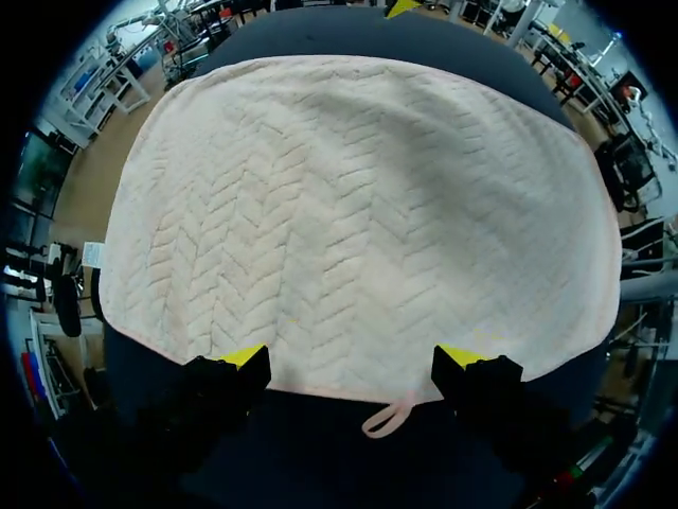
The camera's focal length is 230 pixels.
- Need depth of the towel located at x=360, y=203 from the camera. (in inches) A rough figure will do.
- Estimated at 6in.
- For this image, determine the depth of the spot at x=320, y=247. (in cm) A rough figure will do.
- Close to 15cm.
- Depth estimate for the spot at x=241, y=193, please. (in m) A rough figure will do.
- Around 0.15m.
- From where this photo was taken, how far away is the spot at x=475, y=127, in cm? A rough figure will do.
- The spot at x=475, y=127 sits about 17cm away.
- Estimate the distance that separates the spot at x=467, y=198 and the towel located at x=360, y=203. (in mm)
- About 86mm, straight-line.
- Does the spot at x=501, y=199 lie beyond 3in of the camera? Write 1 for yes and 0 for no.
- 1
